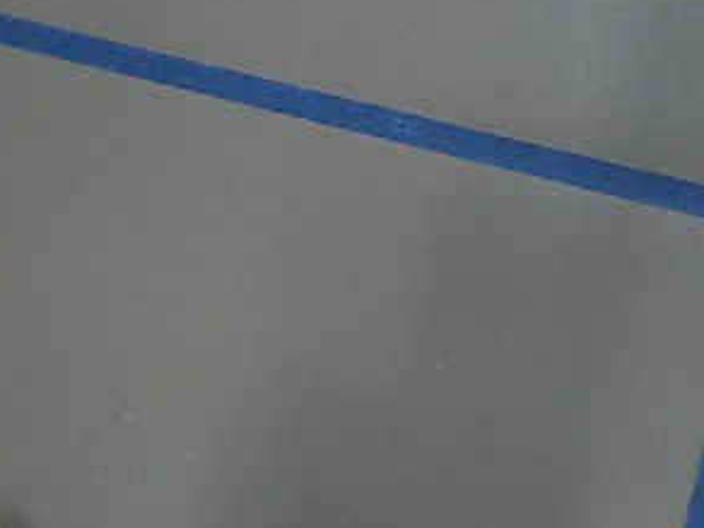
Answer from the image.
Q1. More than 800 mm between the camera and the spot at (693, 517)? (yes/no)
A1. no

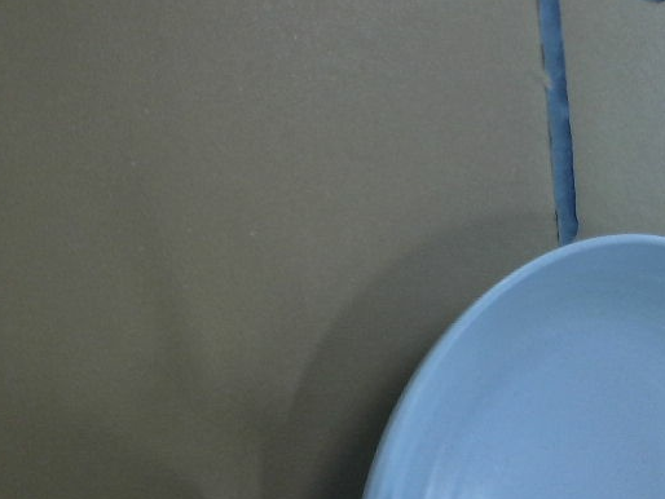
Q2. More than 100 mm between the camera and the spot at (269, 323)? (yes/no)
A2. yes

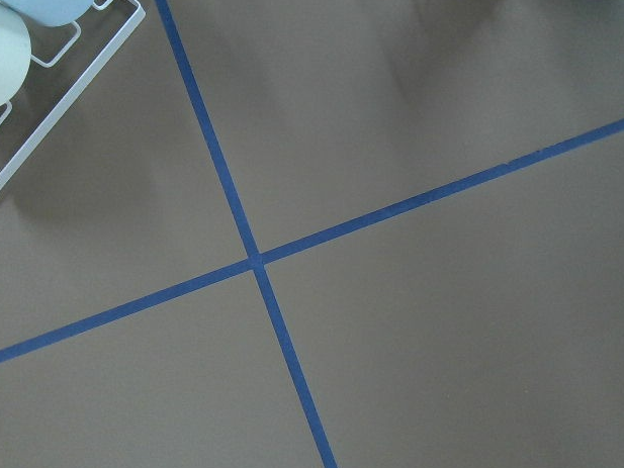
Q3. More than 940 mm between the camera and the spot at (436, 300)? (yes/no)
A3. no

